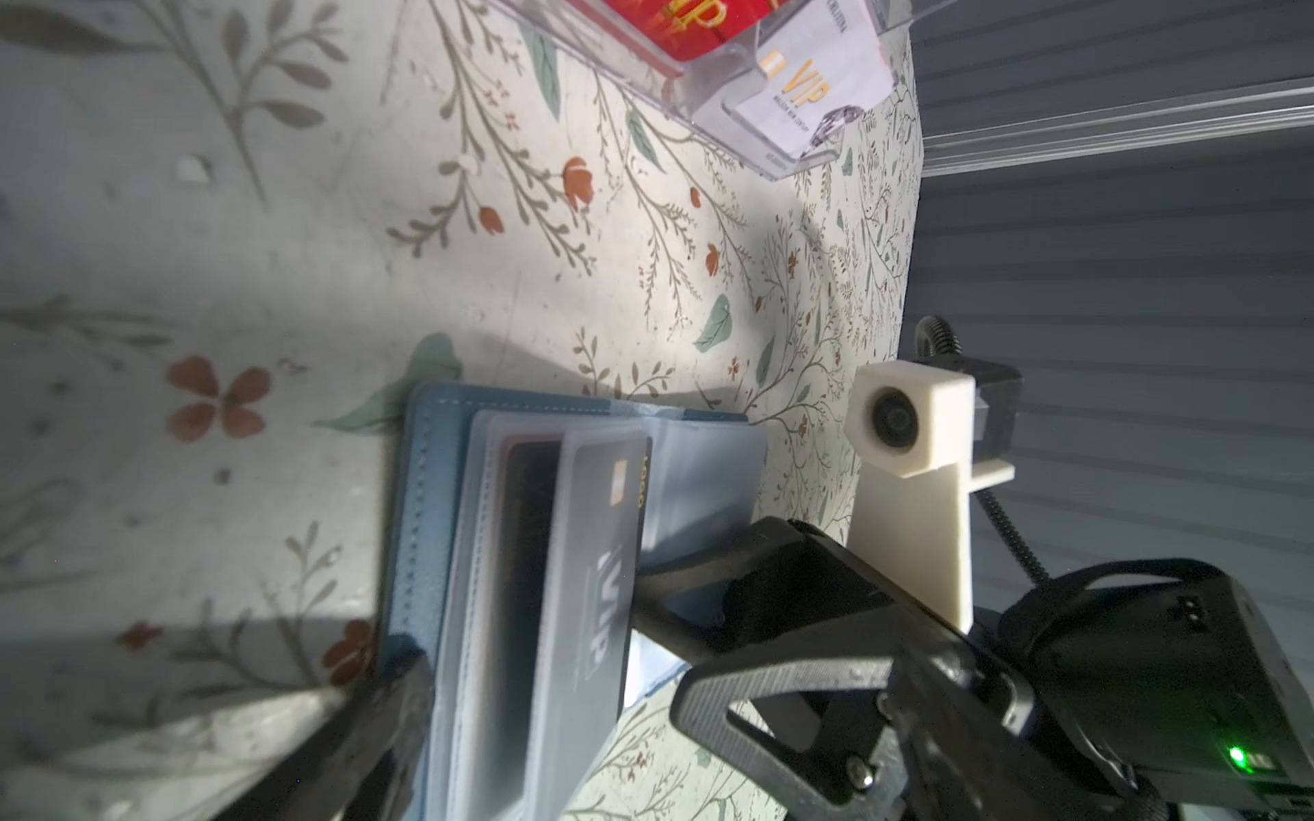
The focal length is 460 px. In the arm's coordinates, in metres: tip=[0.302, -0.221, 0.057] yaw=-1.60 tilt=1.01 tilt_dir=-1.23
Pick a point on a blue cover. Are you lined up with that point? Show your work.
Blue cover: pixel (445, 406)
Where the gripper would land if it went straight down: (550, 628)
Error right in the image ≈ -0.018 m
Error up in the image ≈ 0.052 m
Image right, in the arm's axes = (cos(yaw), sin(yaw)) = (cos(-1.60), sin(-1.60)) = (-0.029, -1.000)
Image up, in the arm's axes = (-sin(yaw), cos(yaw)) = (1.000, -0.029)
Move = error right · image right + error up · image up = -0.018 · (-0.029, -1.000) + 0.052 · (1.000, -0.029) = (0.053, 0.016) m
Target = tip + move = (0.302, -0.221) + (0.053, 0.016) = (0.355, -0.205) m
Distance to move = √(0.053² + 0.016²) = 0.055 m
Lined up (within 0.02 m)? 0.055 ≥ 0.02, so no
